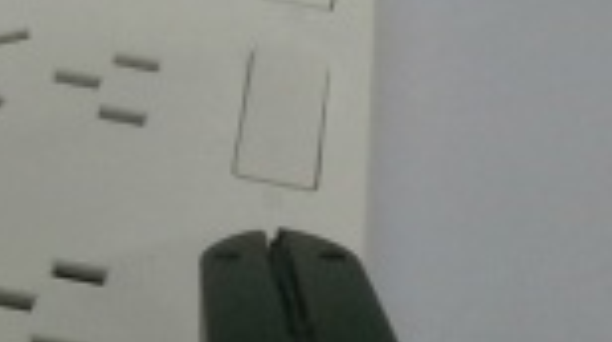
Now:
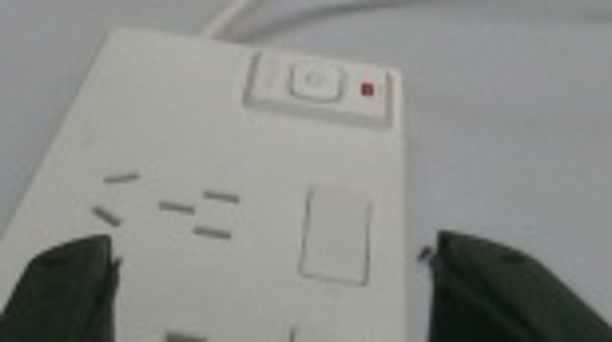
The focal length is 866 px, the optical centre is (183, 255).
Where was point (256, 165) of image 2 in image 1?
out of view
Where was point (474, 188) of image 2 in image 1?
out of view
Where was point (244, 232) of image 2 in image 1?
out of view
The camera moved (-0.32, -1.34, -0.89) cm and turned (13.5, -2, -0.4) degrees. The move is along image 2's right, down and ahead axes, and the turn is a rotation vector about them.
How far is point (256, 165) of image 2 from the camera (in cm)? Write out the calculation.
In image 1: out of view, so can't triangulate
Depth: about 20.5 cm
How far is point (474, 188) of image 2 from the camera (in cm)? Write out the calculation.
In image 1: out of view, so can't triangulate
Depth: about 24.5 cm
